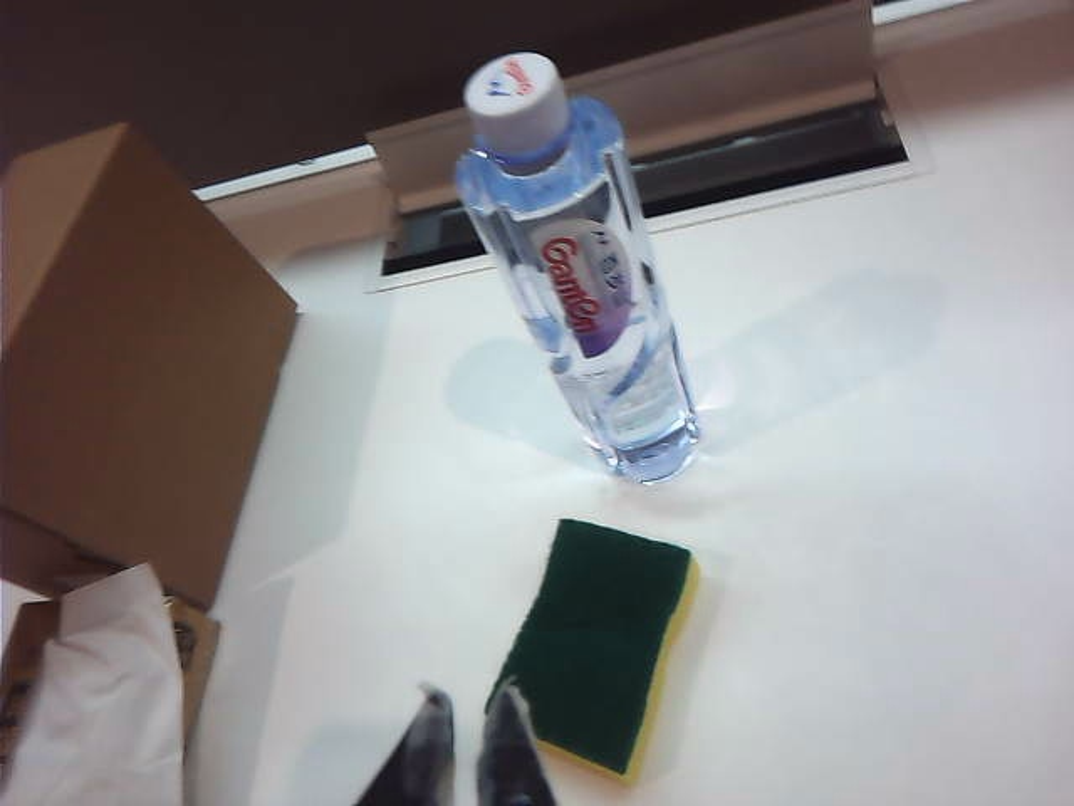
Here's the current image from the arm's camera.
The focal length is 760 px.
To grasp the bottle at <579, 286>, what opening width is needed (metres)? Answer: about 0.059 m
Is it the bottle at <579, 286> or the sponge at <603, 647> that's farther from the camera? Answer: the sponge
